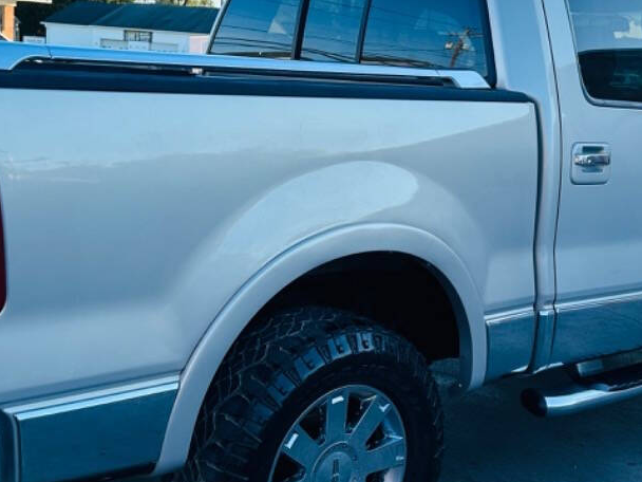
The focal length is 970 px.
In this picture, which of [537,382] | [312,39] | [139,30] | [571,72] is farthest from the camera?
[139,30]

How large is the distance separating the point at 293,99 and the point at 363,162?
30 cm

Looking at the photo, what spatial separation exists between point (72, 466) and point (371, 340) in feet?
2.89

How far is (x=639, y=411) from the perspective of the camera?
188 inches

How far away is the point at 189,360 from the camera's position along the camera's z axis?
2.40 m

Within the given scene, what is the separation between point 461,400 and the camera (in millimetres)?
4756

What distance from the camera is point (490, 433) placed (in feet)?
14.3

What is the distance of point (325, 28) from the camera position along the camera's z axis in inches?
154

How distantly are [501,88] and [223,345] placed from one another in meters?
1.33

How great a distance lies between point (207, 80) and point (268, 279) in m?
0.53

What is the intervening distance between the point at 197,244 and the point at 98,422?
47 cm

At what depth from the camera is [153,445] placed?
239 centimetres

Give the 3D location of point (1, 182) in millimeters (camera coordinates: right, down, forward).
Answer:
(-673, -124, 2031)

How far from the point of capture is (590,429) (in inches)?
177

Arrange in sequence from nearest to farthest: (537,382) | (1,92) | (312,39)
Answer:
1. (1,92)
2. (312,39)
3. (537,382)

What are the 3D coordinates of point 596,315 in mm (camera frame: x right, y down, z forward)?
(977, 262, 3502)

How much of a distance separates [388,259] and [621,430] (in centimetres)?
213

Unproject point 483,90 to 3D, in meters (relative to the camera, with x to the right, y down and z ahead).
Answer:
(0.51, -0.48, 3.05)

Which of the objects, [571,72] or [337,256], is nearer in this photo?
[337,256]

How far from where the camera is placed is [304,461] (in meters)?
2.68

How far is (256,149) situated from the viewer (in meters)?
2.42

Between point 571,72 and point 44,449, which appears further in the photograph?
point 571,72

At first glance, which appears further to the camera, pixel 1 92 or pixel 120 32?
pixel 120 32
